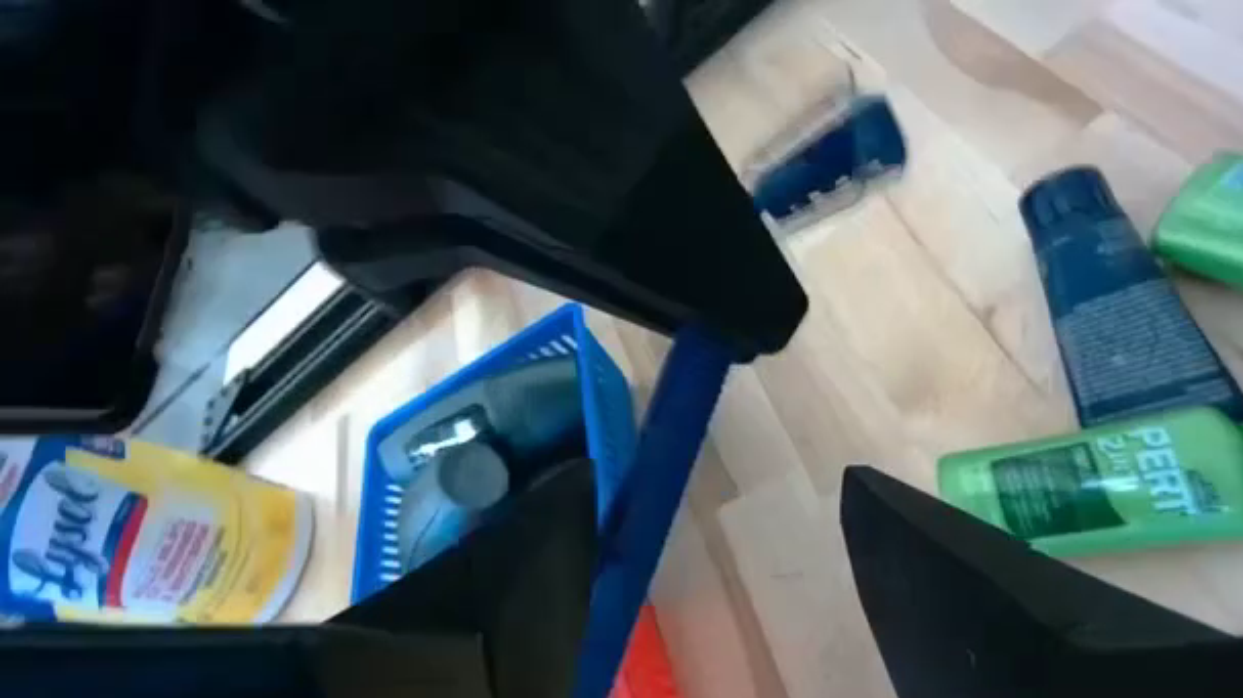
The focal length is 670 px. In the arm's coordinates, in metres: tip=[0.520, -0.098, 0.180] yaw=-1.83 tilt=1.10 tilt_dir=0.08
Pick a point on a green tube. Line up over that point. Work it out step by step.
Green tube: at (1168, 480)
Going straight down, the gripper lands at: (722, 490)
Offset right in the image ≈ 0.073 m
Offset up in the image ≈ 0.036 m
Image right, in the arm's axes = (cos(yaw), sin(yaw)) = (cos(-1.83), sin(-1.83)) = (-0.256, -0.967)
Image up, in the arm's axes = (-sin(yaw), cos(yaw)) = (0.967, -0.256)
Move = offset right × image right + offset up × image up = 0.073 × (-0.256, -0.967) + 0.036 × (0.967, -0.256) = (0.016, -0.080) m
New position = tip + move = (0.520, -0.098) + (0.016, -0.080) = (0.536, -0.178) m
Length of the move = √(0.016² + (-0.080)²) = 0.082 m
Already lined up (within 0.02 m)? 0.082 ≥ 0.02, so no
